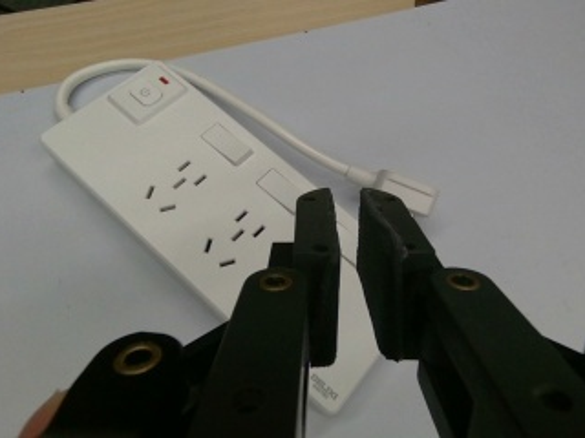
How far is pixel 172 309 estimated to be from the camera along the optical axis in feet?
0.71

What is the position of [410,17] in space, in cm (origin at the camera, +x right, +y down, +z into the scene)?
(9.8, -16.8, 32.2)

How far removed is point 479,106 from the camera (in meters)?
0.29

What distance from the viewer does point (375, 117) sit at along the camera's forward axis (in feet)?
0.91

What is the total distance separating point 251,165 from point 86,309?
0.12 m

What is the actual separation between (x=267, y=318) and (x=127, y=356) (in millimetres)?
22

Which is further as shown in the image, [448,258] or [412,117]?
[412,117]

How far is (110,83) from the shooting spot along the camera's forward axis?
0.894 ft

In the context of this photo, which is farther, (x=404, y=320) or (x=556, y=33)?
(x=556, y=33)

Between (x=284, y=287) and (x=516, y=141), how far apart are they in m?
0.27

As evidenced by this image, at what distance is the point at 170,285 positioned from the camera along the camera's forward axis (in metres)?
0.22

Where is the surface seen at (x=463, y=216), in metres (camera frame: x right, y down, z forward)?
(0.112, -0.002, 0.252)

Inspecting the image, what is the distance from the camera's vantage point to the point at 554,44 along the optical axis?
1.062 feet

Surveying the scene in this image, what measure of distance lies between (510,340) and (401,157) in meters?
0.22

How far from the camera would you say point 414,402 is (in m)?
0.20

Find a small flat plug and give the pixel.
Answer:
[406, 192]

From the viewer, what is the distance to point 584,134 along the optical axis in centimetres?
28.5

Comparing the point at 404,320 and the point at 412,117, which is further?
the point at 412,117
